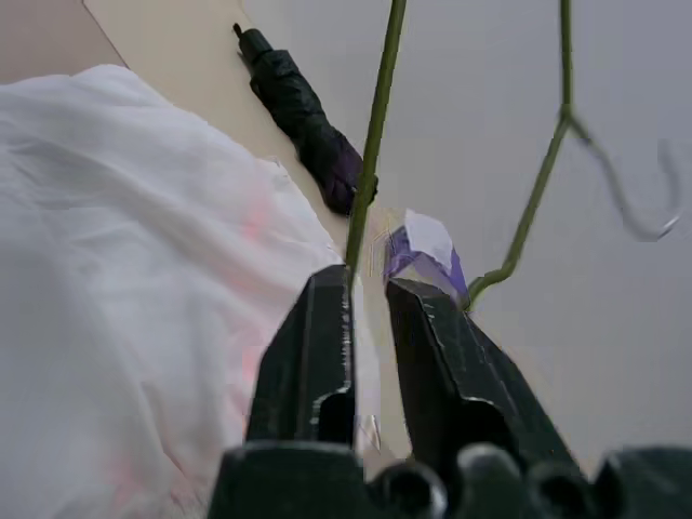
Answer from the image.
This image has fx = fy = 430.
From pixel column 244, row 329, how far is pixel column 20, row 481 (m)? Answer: The actual distance between pixel column 244, row 329 and pixel column 20, row 481 is close to 0.126 meters.
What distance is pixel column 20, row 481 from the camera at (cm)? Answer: Seen from the camera, pixel column 20, row 481 lies at a depth of 14.0 centimeters.
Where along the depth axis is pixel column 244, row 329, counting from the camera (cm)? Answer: Relative to the camera, pixel column 244, row 329 sits at a depth of 25.1 centimeters.
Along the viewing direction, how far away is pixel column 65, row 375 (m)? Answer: The camera sees pixel column 65, row 375 at a depth of 0.160 meters.
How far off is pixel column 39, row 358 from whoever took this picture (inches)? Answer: From where the picture was taken, pixel column 39, row 358 is about 6.2 inches away.
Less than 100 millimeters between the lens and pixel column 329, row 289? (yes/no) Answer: yes
